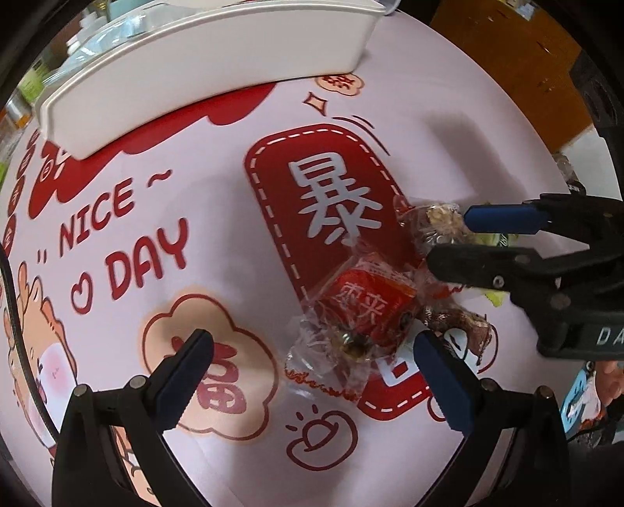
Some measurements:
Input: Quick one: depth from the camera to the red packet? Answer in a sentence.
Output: The red packet appears at a camera distance of 10.4 cm.
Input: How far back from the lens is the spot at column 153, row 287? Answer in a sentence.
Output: Relative to the camera, the spot at column 153, row 287 sits at a depth of 12.3 cm.
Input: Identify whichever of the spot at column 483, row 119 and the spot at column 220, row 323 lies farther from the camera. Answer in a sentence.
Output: Between the spot at column 483, row 119 and the spot at column 220, row 323, the one lying at greater depth is the spot at column 483, row 119.
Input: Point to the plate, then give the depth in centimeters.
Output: The camera can't see the plate from here.
